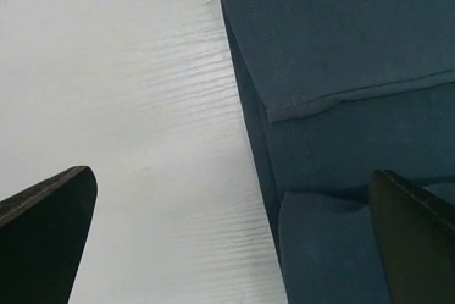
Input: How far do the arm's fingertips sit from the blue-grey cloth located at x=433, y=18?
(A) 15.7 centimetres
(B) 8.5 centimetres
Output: (A) 15.7 centimetres
